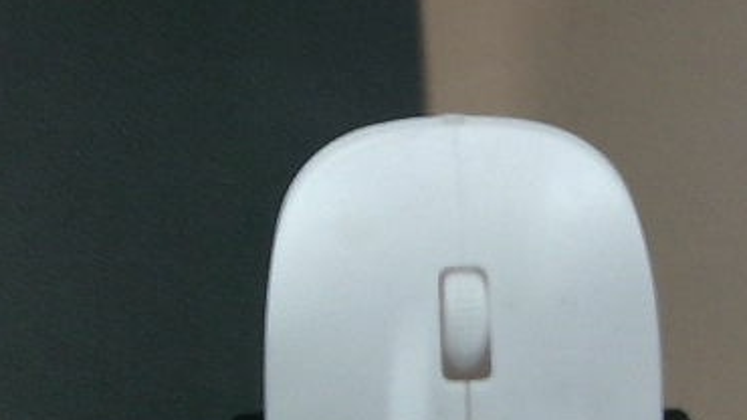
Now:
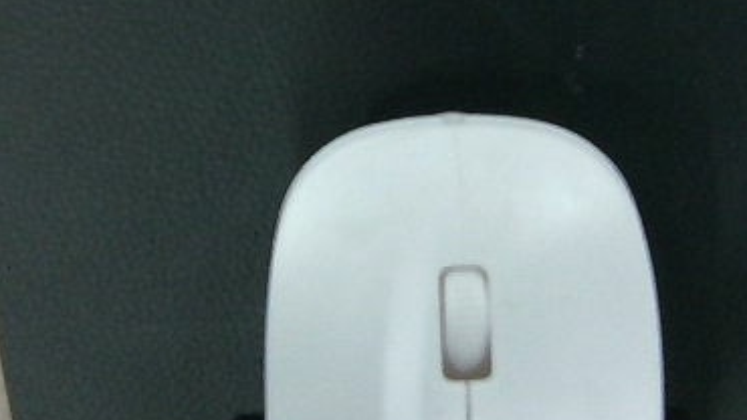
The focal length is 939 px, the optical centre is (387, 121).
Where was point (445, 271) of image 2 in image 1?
moved
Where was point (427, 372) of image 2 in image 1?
moved
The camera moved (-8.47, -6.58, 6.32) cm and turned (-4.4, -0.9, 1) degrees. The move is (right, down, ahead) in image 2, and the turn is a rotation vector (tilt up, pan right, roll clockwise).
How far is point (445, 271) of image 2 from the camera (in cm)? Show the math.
Match in image 1: it moved, so can't triangulate
Estimated depth ≈ 13.5 cm
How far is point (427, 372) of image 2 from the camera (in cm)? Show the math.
Match in image 1: it moved, so can't triangulate
Estimated depth ≈ 13.5 cm
